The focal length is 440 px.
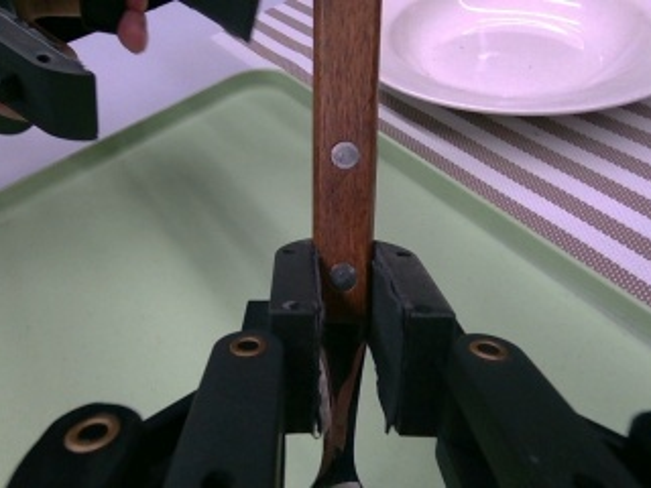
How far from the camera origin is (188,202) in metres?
0.257

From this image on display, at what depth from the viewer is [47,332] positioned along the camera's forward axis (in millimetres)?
210

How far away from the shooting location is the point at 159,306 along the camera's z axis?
0.698ft

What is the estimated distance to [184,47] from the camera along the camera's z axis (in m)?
0.390

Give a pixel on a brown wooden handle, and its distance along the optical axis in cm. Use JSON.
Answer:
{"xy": [342, 153], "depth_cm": 8.5}

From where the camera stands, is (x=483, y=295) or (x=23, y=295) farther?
(x=23, y=295)

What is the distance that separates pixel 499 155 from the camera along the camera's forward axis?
0.835ft

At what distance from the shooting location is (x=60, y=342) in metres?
0.206

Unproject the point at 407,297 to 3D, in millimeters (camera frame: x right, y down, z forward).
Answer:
(14, 9, 75)

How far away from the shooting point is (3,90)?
119mm

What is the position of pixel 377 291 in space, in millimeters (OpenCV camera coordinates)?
(10, 9, 88)

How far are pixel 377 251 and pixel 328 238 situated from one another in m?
0.012

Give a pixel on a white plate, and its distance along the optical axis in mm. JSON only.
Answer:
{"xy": [540, 47], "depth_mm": 304}

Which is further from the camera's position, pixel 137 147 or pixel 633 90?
pixel 137 147

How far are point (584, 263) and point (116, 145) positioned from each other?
11.19 inches

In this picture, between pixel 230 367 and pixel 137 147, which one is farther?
pixel 137 147

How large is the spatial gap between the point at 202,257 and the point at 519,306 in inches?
6.00

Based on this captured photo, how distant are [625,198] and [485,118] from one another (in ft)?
0.293

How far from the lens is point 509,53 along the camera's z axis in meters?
0.304
